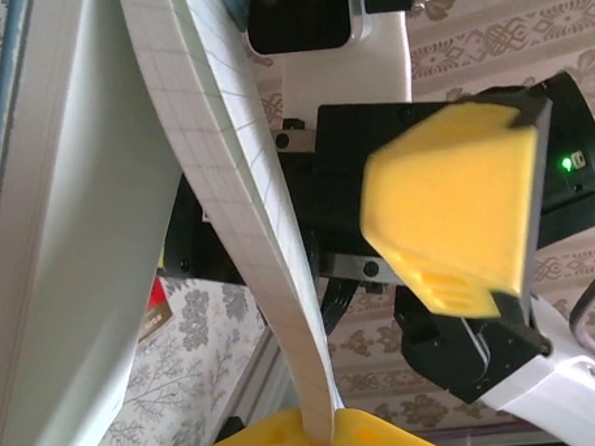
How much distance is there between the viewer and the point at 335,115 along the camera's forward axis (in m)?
0.175

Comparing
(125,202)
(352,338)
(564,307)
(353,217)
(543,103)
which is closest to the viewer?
(125,202)

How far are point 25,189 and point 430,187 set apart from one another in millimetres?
65

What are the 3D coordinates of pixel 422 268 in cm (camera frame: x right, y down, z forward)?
(2.5, 0.9, 10.0)

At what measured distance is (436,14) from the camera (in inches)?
21.11

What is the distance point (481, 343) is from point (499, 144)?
0.611 feet

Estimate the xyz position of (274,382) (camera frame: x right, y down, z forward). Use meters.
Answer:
(-0.030, 0.211, 0.656)

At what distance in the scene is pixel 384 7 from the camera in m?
0.172

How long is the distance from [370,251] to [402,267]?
8.4 centimetres

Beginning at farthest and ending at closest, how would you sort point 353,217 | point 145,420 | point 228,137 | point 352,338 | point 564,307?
point 352,338 → point 564,307 → point 145,420 → point 353,217 → point 228,137

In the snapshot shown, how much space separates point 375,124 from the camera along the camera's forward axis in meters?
0.170

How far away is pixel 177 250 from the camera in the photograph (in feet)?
0.642

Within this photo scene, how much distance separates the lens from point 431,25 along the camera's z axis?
1.776 feet

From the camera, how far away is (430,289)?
0.368ft

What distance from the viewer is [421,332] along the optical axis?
255 millimetres

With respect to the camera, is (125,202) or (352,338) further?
(352,338)

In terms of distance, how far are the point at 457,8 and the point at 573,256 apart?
0.321 m

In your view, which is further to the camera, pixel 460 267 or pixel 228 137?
pixel 460 267

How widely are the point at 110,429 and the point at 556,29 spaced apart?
22.00 inches

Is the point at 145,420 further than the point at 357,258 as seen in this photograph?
Yes

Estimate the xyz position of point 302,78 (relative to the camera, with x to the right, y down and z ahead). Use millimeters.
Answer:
(2, -55, 196)

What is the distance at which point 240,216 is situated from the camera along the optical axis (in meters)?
0.063

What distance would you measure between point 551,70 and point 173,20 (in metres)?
0.569
